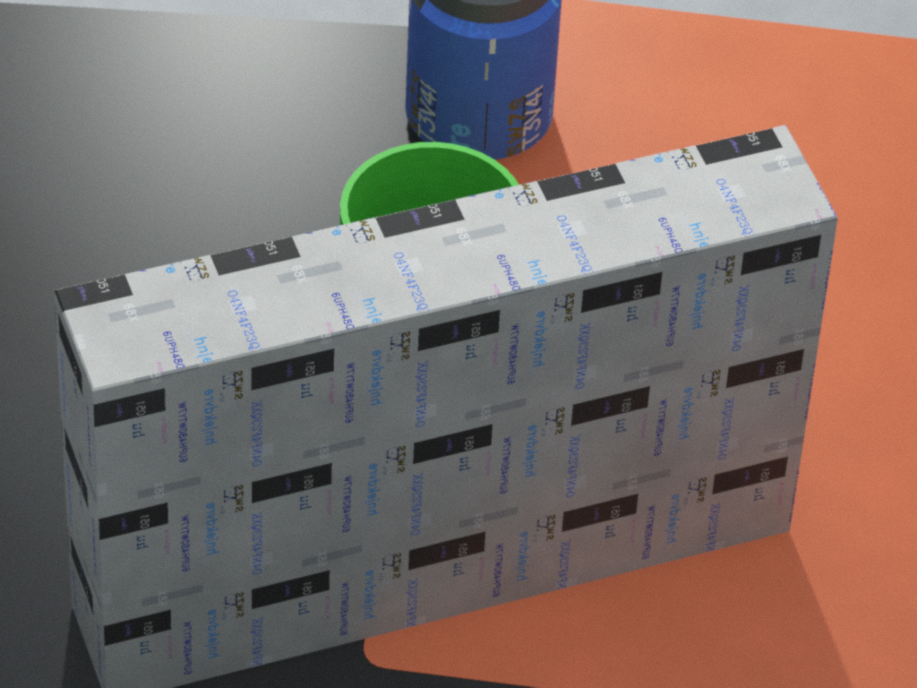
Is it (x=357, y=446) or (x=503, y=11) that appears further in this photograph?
(x=503, y=11)

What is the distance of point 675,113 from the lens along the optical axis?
6.185 ft

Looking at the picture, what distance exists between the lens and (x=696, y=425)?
64.55 inches

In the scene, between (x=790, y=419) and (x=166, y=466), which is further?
(x=790, y=419)

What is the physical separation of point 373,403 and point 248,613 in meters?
0.123

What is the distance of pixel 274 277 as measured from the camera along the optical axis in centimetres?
154.0

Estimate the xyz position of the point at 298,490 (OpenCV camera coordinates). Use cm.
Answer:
(-6.3, 5.8, 158.3)

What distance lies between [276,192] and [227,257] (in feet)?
0.978

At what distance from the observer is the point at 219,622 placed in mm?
1627

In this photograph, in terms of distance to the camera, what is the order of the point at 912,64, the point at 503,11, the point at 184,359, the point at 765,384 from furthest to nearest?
the point at 912,64 → the point at 503,11 → the point at 765,384 → the point at 184,359

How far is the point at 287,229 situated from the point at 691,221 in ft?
1.012

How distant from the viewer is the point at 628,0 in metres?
2.820

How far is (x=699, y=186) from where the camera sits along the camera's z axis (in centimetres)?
158.1

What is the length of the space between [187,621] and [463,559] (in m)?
0.118

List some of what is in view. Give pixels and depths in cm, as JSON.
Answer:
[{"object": "box", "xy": [439, 408], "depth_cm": 157.5}]

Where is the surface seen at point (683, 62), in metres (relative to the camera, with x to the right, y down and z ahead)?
(0.107, -0.134, 1.909)

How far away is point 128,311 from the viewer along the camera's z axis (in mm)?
1525

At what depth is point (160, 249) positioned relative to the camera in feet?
5.954
